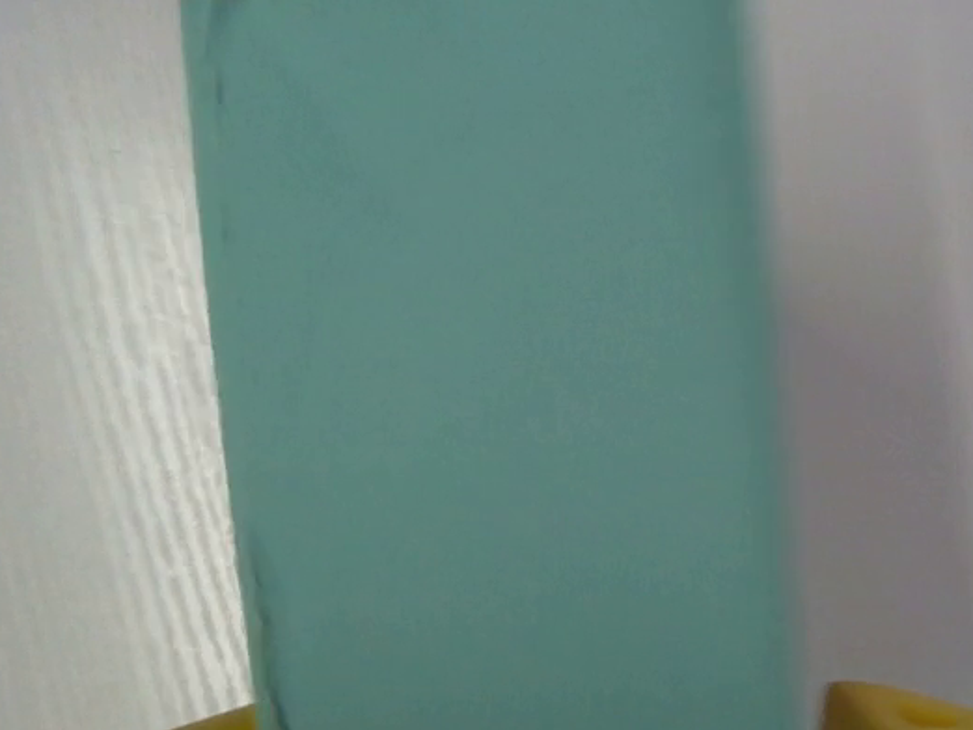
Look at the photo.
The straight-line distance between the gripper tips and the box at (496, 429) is 49 mm.
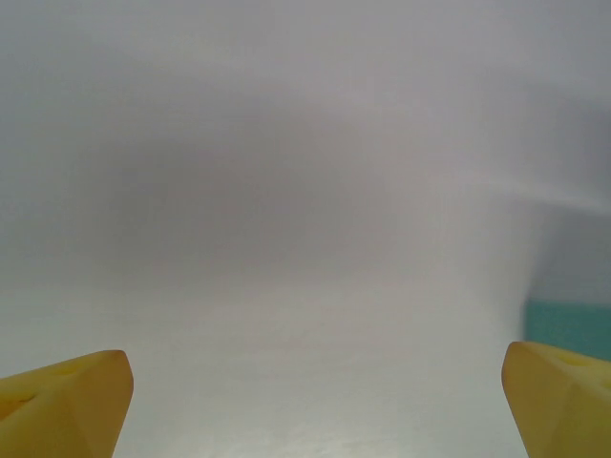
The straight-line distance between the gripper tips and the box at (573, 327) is 254 mm.
